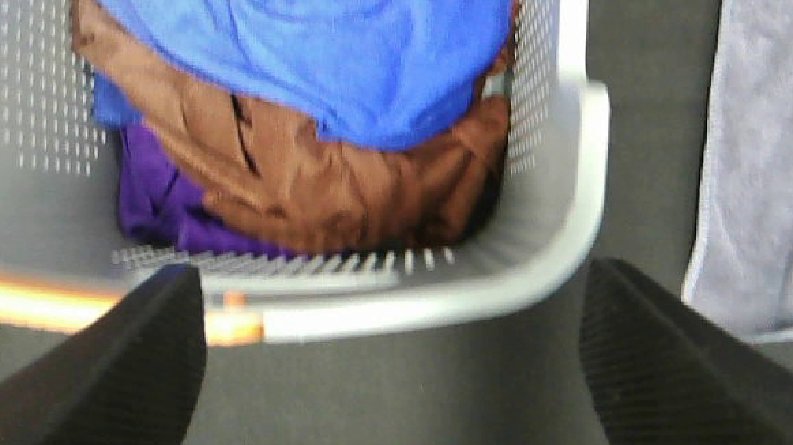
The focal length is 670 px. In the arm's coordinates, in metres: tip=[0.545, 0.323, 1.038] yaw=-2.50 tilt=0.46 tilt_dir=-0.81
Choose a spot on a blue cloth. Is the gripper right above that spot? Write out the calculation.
Blue cloth: pixel (356, 12)
Spot straight below the gripper: (407, 234)
Error right in the picture ≈ -0.029 m
Error up in the picture ≈ 0.123 m
Picture right, in the arm's axes = (cos(yaw), sin(yaw)) = (cos(-2.50), sin(-2.50)) = (-0.801, -0.598)
Picture up, in the arm's axes = (-sin(yaw), cos(yaw)) = (0.598, -0.801)
Move = error right × picture right + error up × picture up = -0.029 × (-0.801, -0.598) + 0.123 × (0.598, -0.801) = (0.097, -0.081) m
New position = tip + move = (0.545, 0.323) + (0.097, -0.081) = (0.642, 0.242) m
Length of the move = √(0.097² + (-0.081)²) = 0.126 m
Lined up (within 0.02 m)? 0.126 ≥ 0.02, so no
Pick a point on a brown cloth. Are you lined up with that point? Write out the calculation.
Brown cloth: pixel (299, 191)
Spot straight below the gripper: (407, 234)
Error right in the picture ≈ -0.057 m
Error up in the picture ≈ 0.022 m
Picture right, in the arm's axes = (cos(yaw), sin(yaw)) = (cos(-2.50), sin(-2.50)) = (-0.801, -0.598)
Picture up, in the arm's axes = (-sin(yaw), cos(yaw)) = (0.598, -0.801)
Move = error right × picture right + error up × picture up = -0.057 × (-0.801, -0.598) + 0.022 × (0.598, -0.801) = (0.059, 0.016) m
New position = tip + move = (0.545, 0.323) + (0.059, 0.016) = (0.604, 0.339) m
Length of the move = √(0.059² + 0.016²) = 0.061 m
Lined up (within 0.02 m)? 0.061 ≥ 0.02, so no
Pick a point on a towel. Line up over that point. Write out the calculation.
Towel: pixel (758, 275)
Spot straight below the gripper: (407, 234)
Error right in the picture ≈ 0.213 m
Error up in the picture ≈ -0.023 m
Picture right, in the arm's axes = (cos(yaw), sin(yaw)) = (cos(-2.50), sin(-2.50)) = (-0.801, -0.598)
Picture up, in the arm's axes = (-sin(yaw), cos(yaw)) = (0.598, -0.801)
Move = error right × picture right + error up × picture up = 0.213 × (-0.801, -0.598) + (-0.023) × (0.598, -0.801) = (-0.184, -0.109) m
New position = tip + move = (0.545, 0.323) + (-0.184, -0.109) = (0.361, 0.214) m
Length of the move = √((-0.184)² + (-0.109)²) = 0.214 m
Lined up before moving (within 0.02 m)? 0.214 ≥ 0.02, so no
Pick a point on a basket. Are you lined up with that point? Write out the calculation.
Basket: pixel (47, 261)
Spot straight below the gripper: (407, 234)
Error right in the picture ≈ -0.150 m
Error up in the picture ≈ -0.009 m
Picture right, in the arm's axes = (cos(yaw), sin(yaw)) = (cos(-2.50), sin(-2.50)) = (-0.801, -0.598)
Picture up, in the arm's axes = (-sin(yaw), cos(yaw)) = (0.598, -0.801)
Move = error right × picture right + error up × picture up = -0.150 × (-0.801, -0.598) + (-0.009) × (0.598, -0.801) = (0.115, 0.097) m
New position = tip + move = (0.545, 0.323) + (0.115, 0.097) = (0.660, 0.420) m
Length of the move = √(0.115² + 0.097²) = 0.150 m
Lined up (within 0.02 m)? 0.150 ≥ 0.02, so no
